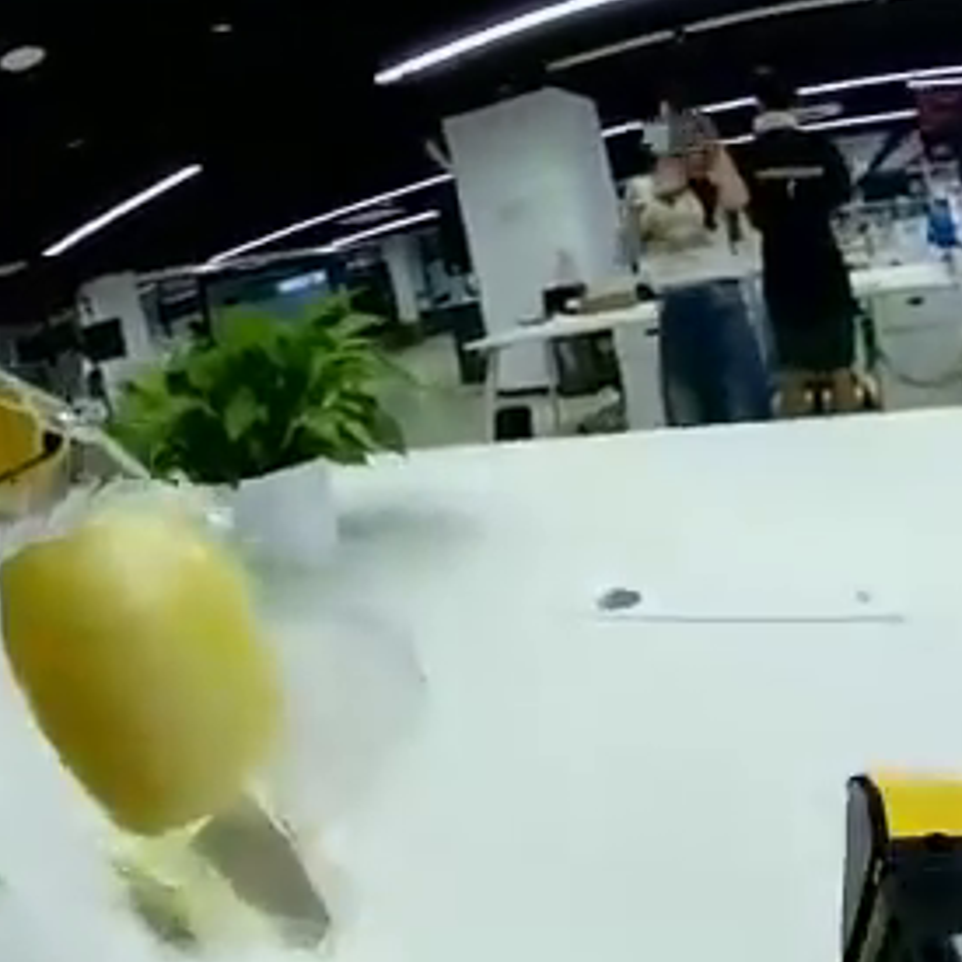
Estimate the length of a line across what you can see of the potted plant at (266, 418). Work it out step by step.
Real size ≈ 26.9 cm
Edges: (217, 484), (350, 308)
Size in pixels = √((350 - 217)² + (484 - 308)²) = 221 px
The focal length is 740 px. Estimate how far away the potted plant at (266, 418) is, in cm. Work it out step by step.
Depth = focal length × real size / size in pixels = 740 × 26.9 / 221 = 90.1 cm
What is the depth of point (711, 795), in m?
0.354
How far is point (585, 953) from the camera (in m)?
0.275
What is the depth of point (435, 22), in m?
3.616
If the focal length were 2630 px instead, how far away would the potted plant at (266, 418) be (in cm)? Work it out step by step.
Depth = focal length × real size / size in pixels = 2630 × 26.9 / 221 = 320.1 cm
